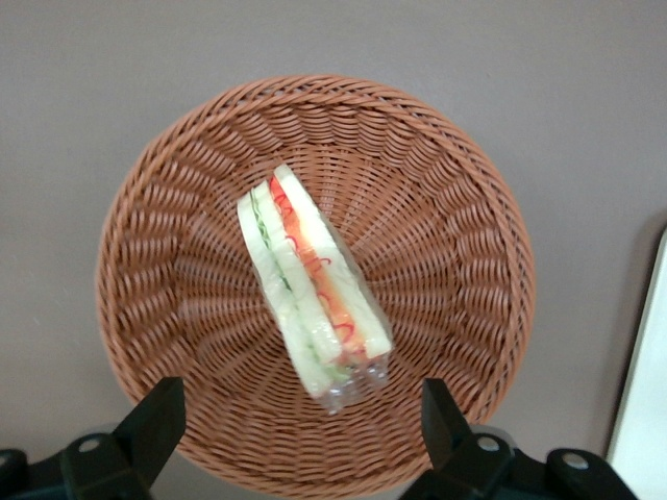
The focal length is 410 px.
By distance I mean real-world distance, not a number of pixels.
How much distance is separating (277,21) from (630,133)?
0.280 m

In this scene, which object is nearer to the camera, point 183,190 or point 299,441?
point 183,190

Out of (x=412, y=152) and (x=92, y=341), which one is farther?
(x=92, y=341)

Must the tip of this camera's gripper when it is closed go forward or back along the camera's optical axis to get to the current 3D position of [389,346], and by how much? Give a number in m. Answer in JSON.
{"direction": "forward", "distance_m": 0.037}

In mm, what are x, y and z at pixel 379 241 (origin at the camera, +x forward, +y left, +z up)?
(299, -32, 11)

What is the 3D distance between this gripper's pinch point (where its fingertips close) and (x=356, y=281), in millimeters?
74

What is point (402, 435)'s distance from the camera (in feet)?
1.002

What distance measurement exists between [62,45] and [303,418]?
337mm

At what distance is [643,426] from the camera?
1.119ft

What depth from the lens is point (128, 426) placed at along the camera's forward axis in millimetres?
114

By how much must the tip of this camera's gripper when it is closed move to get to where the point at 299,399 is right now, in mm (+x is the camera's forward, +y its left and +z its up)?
(161, 17, -63)

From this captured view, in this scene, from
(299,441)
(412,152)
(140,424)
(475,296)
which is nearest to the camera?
(140,424)

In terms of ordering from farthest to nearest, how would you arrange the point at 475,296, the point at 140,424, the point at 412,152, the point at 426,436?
the point at 475,296 → the point at 412,152 → the point at 426,436 → the point at 140,424

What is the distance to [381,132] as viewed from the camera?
0.882 feet

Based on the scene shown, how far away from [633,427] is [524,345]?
167 millimetres

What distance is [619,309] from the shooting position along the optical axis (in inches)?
12.92

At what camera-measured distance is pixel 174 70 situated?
0.298 m

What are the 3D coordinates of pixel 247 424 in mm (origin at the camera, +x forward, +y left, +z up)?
(318, 70, -133)

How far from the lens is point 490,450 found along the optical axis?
0.330 feet

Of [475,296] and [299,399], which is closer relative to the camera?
[475,296]

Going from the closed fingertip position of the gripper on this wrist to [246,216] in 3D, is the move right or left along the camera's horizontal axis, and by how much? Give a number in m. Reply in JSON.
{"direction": "left", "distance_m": 0.047}

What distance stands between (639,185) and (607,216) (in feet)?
0.108

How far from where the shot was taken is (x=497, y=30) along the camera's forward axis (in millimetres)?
297

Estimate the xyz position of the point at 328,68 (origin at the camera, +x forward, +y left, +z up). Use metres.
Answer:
(0.299, 0.006, 0.139)

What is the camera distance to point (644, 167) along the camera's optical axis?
312 millimetres

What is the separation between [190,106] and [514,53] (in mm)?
246

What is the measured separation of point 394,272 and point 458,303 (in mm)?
56
